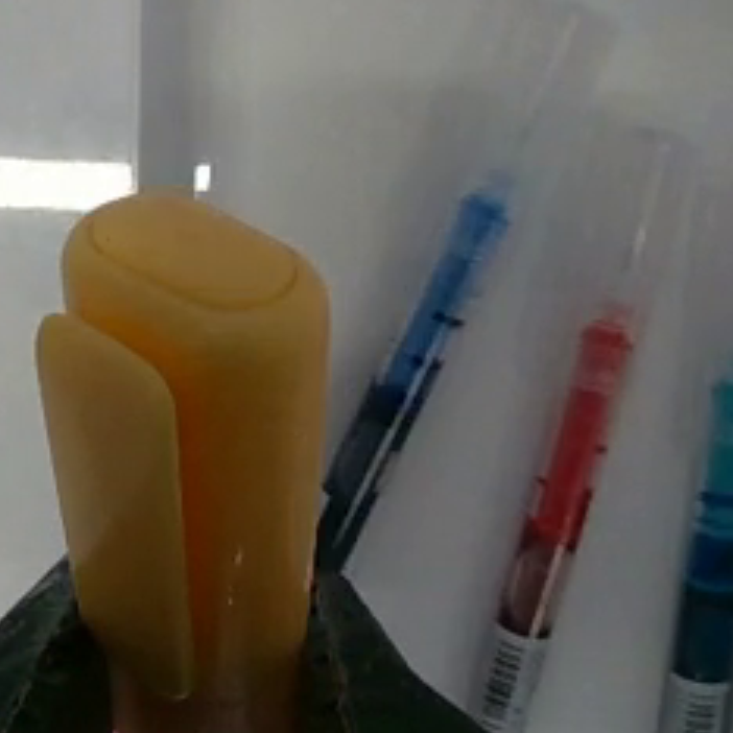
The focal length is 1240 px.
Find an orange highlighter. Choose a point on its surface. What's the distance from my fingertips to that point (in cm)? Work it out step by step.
Where the fingertips would meet: at (206, 590), depth ≈ 14.9 cm
Orange highlighter: at (183, 346), depth ≈ 10.0 cm
Forward = object depth - fingertip depth = 10.0 - 14.9 = -4.9 cm
Right of the fingertips ≈ 0.0 cm
Down from the fingertips ≈ -2.5 cm
Distance = √(forward² + right² + down²) = √((-4.9)² + 0.0² + (-2.5)²) = 5.5 cm
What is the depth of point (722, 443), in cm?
20.2
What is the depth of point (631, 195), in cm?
19.7
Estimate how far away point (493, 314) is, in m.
0.204
